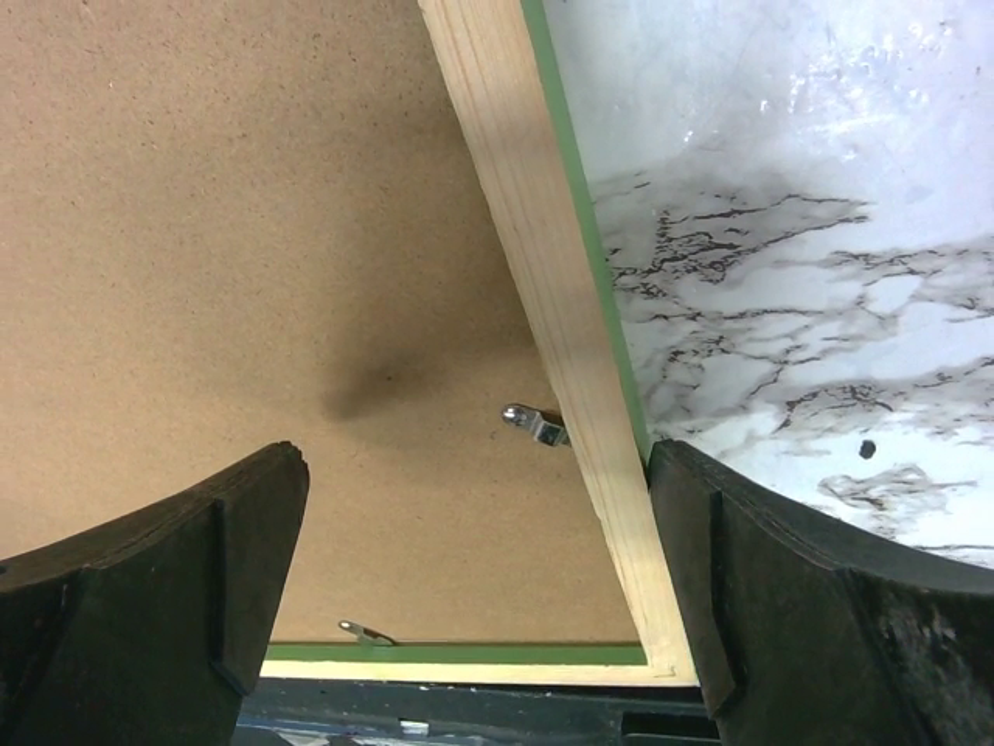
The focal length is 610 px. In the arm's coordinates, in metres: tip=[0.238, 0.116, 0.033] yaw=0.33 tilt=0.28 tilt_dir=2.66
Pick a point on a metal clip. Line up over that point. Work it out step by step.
Metal clip: pixel (547, 428)
Spot straight below the gripper: (487, 420)
Error right in the picture ≈ 0.016 m
Error up in the picture ≈ 0.001 m
Picture right, in the arm's axes = (cos(yaw), sin(yaw)) = (cos(0.33), sin(0.33)) = (0.946, 0.324)
Picture up, in the arm's axes = (-sin(yaw), cos(yaw)) = (-0.324, 0.946)
Move = error right · picture right + error up · picture up = 0.016 · (0.946, 0.324) + 0.001 · (-0.324, 0.946) = (0.015, 0.006) m
Goal = tip + move = (0.238, 0.116) + (0.015, 0.006) = (0.253, 0.122) m
Distance to move = √(0.015² + 0.006²) = 0.016 m
Lined up before moving (within 0.02 m)? 0.016 < 0.02, so yes
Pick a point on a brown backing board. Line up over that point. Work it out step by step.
Brown backing board: pixel (253, 257)
Spot straight below the gripper: (487, 420)
Error right in the picture ≈ -0.053 m
Error up in the picture ≈ 0.043 m
Picture right, in the arm's axes = (cos(yaw), sin(yaw)) = (cos(0.33), sin(0.33)) = (0.946, 0.324)
Picture up, in the arm's axes = (-sin(yaw), cos(yaw)) = (-0.324, 0.946)
Move = error right · picture right + error up · picture up = -0.053 · (0.946, 0.324) + 0.043 · (-0.324, 0.946) = (-0.064, 0.024) m
Goal = tip + move = (0.238, 0.116) + (-0.064, 0.024) = (0.174, 0.140) m
Distance to move = √((-0.064)² + 0.024²) = 0.068 m
Lined up before moving (within 0.02 m)? 0.068 ≥ 0.02, so no
